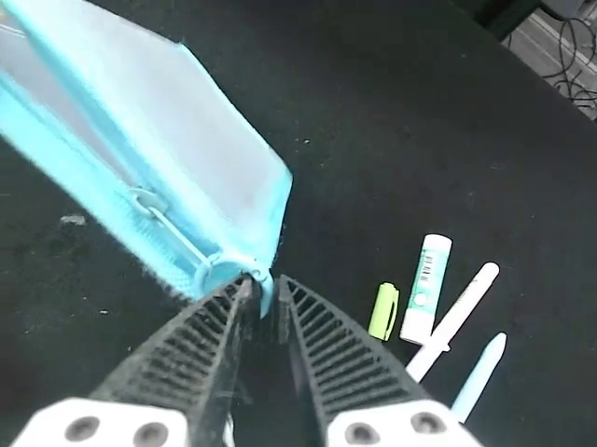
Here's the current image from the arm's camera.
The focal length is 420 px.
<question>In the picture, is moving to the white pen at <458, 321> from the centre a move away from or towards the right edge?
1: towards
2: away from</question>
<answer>1: towards</answer>
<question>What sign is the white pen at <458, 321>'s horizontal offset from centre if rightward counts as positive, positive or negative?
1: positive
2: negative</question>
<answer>1: positive</answer>
